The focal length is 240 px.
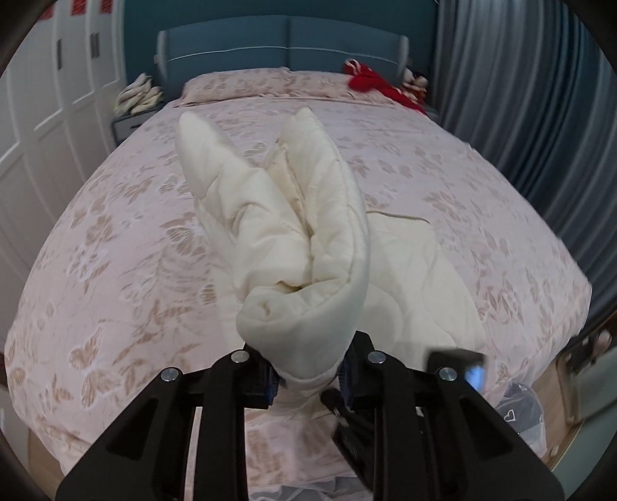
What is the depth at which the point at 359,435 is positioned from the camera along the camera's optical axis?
13.8 cm

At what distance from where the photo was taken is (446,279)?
30.7 centimetres

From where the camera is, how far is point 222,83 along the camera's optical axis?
3.567ft

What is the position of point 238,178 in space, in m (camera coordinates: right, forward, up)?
(-0.036, 0.114, 0.037)

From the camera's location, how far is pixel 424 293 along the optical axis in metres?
0.29

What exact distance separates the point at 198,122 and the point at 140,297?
0.33 m

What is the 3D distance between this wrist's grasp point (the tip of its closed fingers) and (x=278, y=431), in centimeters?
19.5

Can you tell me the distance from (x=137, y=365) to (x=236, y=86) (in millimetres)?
1440

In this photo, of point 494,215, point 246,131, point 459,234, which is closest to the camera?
point 459,234

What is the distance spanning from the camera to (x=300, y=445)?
8.05 inches

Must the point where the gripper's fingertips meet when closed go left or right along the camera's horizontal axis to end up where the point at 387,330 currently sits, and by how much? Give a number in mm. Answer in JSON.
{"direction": "right", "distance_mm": 94}

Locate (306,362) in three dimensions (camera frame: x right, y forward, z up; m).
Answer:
(-0.001, 0.078, -0.040)

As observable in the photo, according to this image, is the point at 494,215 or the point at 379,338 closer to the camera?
the point at 379,338

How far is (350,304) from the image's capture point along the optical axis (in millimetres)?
76

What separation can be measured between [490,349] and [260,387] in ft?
1.31

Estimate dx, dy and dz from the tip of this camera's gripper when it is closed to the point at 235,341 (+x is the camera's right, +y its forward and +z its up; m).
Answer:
(-0.096, 0.157, -0.086)

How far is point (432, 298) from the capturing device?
284mm

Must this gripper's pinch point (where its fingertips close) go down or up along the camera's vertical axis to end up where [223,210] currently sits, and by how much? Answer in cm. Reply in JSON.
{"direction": "up", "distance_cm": 5.5}

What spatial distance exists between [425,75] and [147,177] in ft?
8.12

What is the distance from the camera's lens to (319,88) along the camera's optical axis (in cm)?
121.2

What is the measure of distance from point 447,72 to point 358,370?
2447 millimetres

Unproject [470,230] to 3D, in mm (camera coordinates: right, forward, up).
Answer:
(401, 488, 50)

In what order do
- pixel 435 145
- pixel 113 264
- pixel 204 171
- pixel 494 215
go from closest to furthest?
pixel 204 171
pixel 113 264
pixel 494 215
pixel 435 145

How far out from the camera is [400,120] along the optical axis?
1.09 meters

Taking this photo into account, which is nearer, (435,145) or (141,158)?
(141,158)

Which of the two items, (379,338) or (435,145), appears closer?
(379,338)

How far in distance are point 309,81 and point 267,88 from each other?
0.27m
